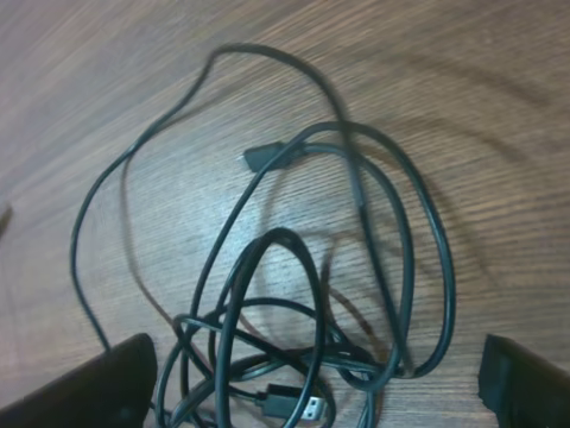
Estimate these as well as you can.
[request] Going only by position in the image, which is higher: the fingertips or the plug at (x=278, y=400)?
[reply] the fingertips
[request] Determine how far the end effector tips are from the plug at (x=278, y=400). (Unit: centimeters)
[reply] 10.7
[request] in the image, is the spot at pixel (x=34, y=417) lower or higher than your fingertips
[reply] lower
